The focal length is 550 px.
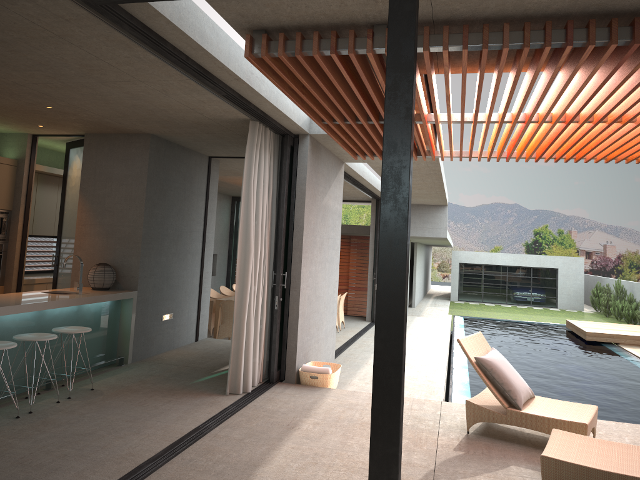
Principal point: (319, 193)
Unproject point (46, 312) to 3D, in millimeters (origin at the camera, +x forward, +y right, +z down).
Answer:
(5738, -2841, 1232)

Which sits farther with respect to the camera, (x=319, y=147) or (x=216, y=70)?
(x=319, y=147)

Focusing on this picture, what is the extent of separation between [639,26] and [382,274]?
6.54ft

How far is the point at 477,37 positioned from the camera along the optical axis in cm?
320

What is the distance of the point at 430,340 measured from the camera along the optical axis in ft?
39.7

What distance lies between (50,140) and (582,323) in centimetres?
1355

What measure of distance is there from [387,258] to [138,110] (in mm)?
4439

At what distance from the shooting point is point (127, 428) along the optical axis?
460 cm

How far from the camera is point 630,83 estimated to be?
3768 mm

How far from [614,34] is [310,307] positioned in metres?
4.96

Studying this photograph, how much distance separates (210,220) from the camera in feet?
29.8

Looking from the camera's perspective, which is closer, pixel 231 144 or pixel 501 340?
pixel 231 144

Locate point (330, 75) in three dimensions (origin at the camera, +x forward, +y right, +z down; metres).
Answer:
(3.77, 0.07, -0.81)

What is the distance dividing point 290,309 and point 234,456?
8.13 ft

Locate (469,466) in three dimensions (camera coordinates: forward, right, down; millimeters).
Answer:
(4224, 1140, 2087)

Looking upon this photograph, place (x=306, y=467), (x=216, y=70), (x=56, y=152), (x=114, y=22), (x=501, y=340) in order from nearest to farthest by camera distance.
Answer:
(x=114, y=22) < (x=306, y=467) < (x=216, y=70) < (x=56, y=152) < (x=501, y=340)

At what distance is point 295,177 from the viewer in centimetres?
673

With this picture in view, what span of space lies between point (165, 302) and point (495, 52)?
581cm

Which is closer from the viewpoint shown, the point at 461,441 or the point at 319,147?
the point at 461,441

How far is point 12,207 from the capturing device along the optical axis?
7.66 m

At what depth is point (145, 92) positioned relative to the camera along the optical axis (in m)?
5.23

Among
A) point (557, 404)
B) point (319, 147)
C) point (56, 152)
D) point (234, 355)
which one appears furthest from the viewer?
point (56, 152)

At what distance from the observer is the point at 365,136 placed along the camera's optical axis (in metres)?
5.84
